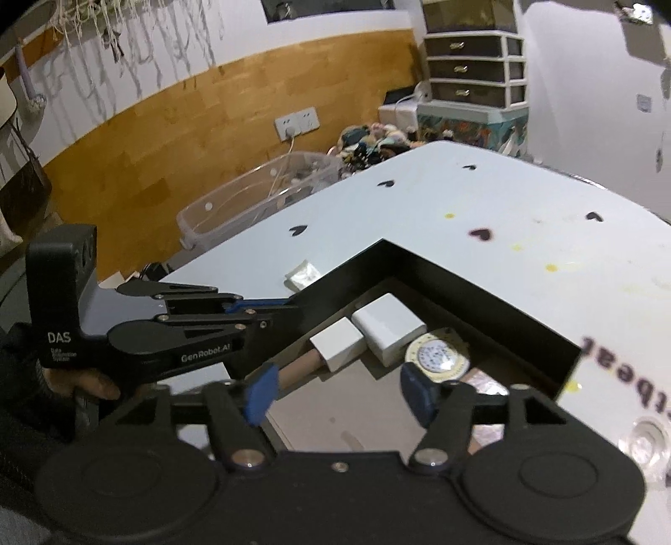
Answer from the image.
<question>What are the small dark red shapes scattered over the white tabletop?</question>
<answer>Heart shapes</answer>
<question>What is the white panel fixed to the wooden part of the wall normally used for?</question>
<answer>It is a power socket, used to plug in electrical devices.</answer>
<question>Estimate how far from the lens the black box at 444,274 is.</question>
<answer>9.5 inches</answer>
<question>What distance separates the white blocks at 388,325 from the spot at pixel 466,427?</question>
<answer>7.7 inches</answer>
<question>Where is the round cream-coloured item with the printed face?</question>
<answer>Inside the open black box</answer>
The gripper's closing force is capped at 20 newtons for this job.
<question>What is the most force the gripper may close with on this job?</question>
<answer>The gripper may close with at most 20 newtons.</answer>
